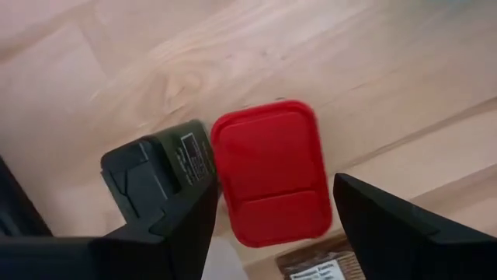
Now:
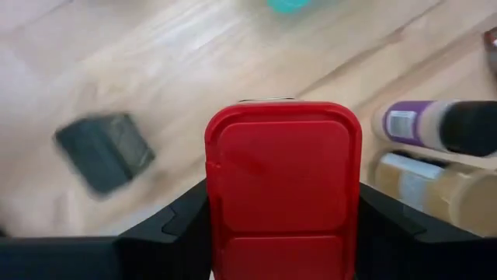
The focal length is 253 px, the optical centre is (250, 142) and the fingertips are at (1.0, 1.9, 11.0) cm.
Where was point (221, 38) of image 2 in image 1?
[338, 30]
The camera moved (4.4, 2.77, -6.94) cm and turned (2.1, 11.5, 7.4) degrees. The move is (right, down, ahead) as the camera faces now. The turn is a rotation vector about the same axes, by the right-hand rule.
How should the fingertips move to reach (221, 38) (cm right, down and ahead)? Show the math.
Same point in image 1: (338, 30)
Lens distortion: small
Corrected for the turn = (338, 30) rotated by (-2.1, -11.5, -7.4) degrees = (270, 39)
Parallax in x = 270 - 221 = 49 px
Pixels from centre = 270 - 250 = 20 px
Depth = (focal length * move right - pixels from centre * move ahead) / parallax = (253 * 4.4 - 20 * (-6.94)) / 49 = (1113.2 - (-138.8)) / 49 = 1252 / 49 = 25.6 cm
Right of the camera = (x - centre x) * depth / focal length = (221 - 250) * 25.6 / 253 = -2.9 cm
Down from the camera = (y - centre y) * depth / focal length = (38 - 142) * 25.6 / 253 = -10.5 cm
Offset = (right, down, depth) - fingertips = (-2.9, -10.5, 25.6) - (1.0, 1.9, 11.0) = (-3.9, -12.4, 14.6) cm
Between the fingers? no
